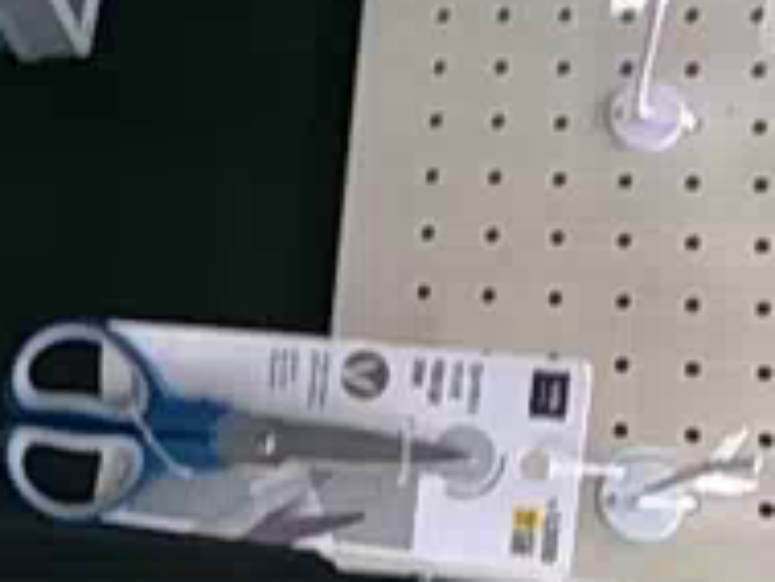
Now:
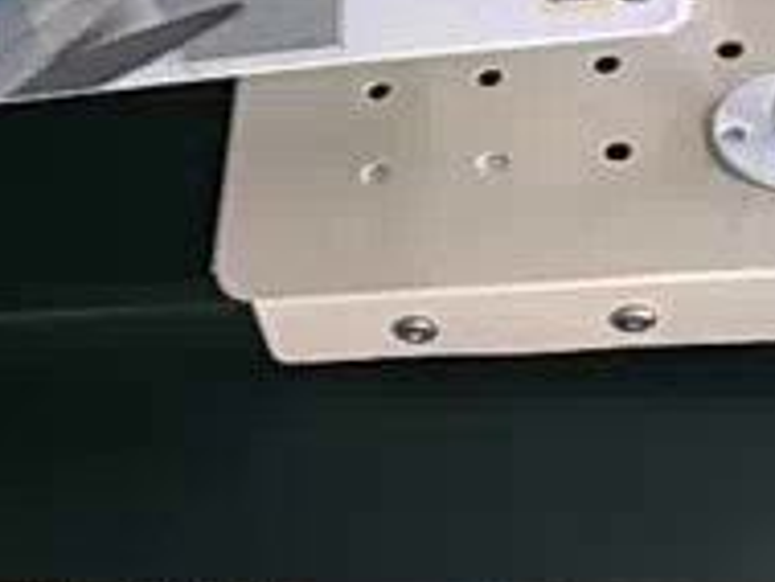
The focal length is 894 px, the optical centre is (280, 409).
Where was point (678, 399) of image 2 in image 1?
out of view
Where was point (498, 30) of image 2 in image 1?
[485, 560]
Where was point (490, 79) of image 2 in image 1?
hidden
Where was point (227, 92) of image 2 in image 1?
hidden
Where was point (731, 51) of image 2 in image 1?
[624, 427]
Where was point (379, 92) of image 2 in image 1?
hidden
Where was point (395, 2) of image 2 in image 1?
[439, 532]
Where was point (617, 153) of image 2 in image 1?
hidden
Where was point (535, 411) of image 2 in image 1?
out of view
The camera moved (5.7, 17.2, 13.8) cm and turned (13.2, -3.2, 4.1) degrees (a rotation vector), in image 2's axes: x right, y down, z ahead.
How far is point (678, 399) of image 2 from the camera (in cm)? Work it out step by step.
Match in image 1: out of view, so can't triangulate
Depth by eye ≈ 21.9 cm
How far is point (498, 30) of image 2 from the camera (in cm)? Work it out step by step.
Match in image 1: (485, 560)
Lens distortion: small
Without the rotation = (485, 560) rotated by (-13.2, 3.2, -4.1) degrees = (573, 770)
Parallax in y = 770 - 30 = 740 px
Pixels from centre = 770 - 409 = 361 px
Depth = (focal length · move down - pixels from centre · move ahead) / parallax = (894 · 17.2 - 361 · 13.8) / 740 = (15376.8 - 4981.8) / 740 = 10395 / 740 = 14.0 cm
